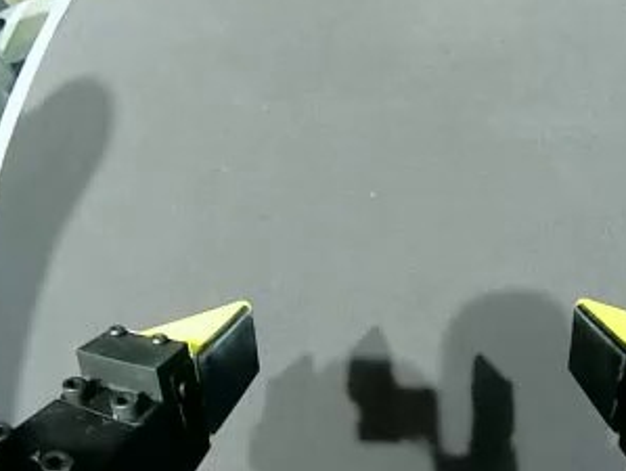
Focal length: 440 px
Tell me the distance from the camera to the spot at (187, 428). Give it in inches.
3.5 inches.
Distance from the spot at (187, 428) to the spot at (308, 396)? Give it in inches.
6.0 inches.
From the camera, how far is the spot at (421, 359)? Give it in inches.
8.8 inches.
how far away is the spot at (417, 446) from the camera in this shot
Give it in inches.
8.3 inches.
How far apart, point to point, are the spot at (417, 446) and the spot at (124, 300)? Give it in inches.
7.7 inches.
From the camera, how far is the spot at (124, 300)? Give it in inches.
10.8 inches.
How far does the spot at (225, 323) lie from the point of view of this shot? Give it in inches.
4.4 inches.
Compute the norm of the vector from the spot at (225, 323) to the spot at (421, 359). Give it in inches.
5.6 inches.
